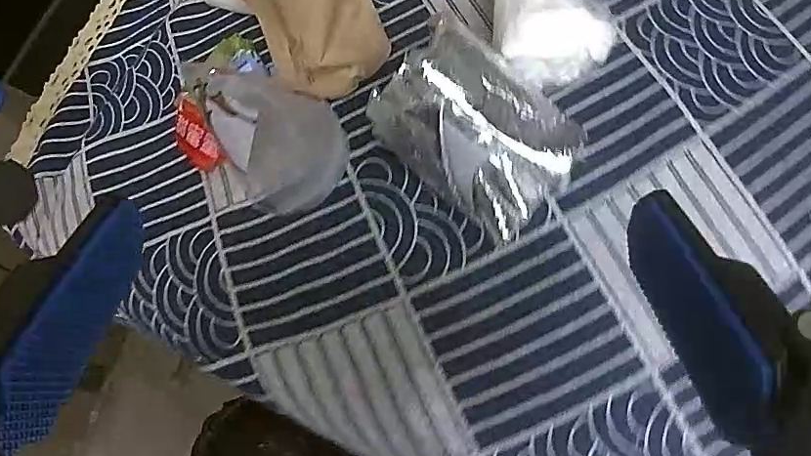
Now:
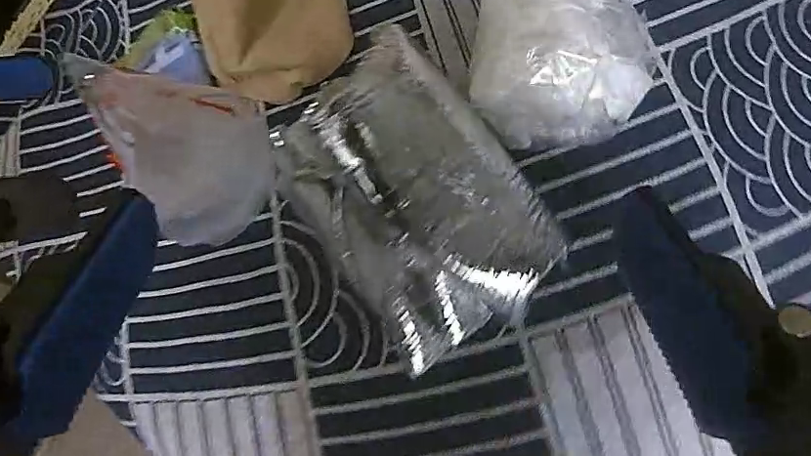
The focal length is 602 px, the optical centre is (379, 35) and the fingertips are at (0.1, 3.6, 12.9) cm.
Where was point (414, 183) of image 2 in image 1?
[488, 110]
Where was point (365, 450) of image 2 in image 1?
[466, 334]
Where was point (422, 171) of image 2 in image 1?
[492, 102]
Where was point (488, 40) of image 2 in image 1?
[505, 18]
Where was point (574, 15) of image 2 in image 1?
out of view
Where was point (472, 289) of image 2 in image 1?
[536, 166]
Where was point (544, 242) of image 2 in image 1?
[576, 135]
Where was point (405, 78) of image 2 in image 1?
[464, 45]
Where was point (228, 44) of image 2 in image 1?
[316, 44]
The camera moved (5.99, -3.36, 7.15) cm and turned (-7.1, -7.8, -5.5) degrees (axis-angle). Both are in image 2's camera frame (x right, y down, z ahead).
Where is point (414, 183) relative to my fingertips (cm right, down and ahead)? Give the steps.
In image 1: (488, 110)
Lens distortion: small
Corrected for the turn = (488, 110) rotated by (7.1, 7.8, 5.5) degrees = (570, 51)
Parallax in x = 570 - 414 = 156 px
Pixels from centre = 570 - 379 = 191 px
Depth = (focal length × move right - pixels from centre × move ahead) / parallax = (602 × 5.99 - 191 × 7.15) / 156 = (3605.98 - 1365.65) / 156 = 2240.33 / 156 = 14.4 cm
Right of the camera = (x - centre x) × depth / focal length = (414 - 379) × 14.4 / 602 = 0.8 cm
Down from the camera = (y - centre y) × depth / focal length = (183 - 35) × 14.4 / 602 = 3.5 cm
Offset = (right, down, depth) - fingertips = (0.8, 3.5, 14.4) - (0.1, 3.6, 12.9) = (0.7, -0.1, 1.5) cm
Is that point where the fingertips would close? maybe
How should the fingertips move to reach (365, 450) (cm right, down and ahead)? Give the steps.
In image 1: (466, 334)
Lens distortion: too large to triangulate
Depth ≈ 15.6 cm
Right of the camera ≈ -0.4 cm
Down from the camera ≈ 13.0 cm
Offset = (right, down, depth) - fingertips = (-0.4, 13.0, 15.6) - (0.1, 3.6, 12.9) = (-0.5, 9.4, 2.7) cm
Is that point where the fingertips would close? no
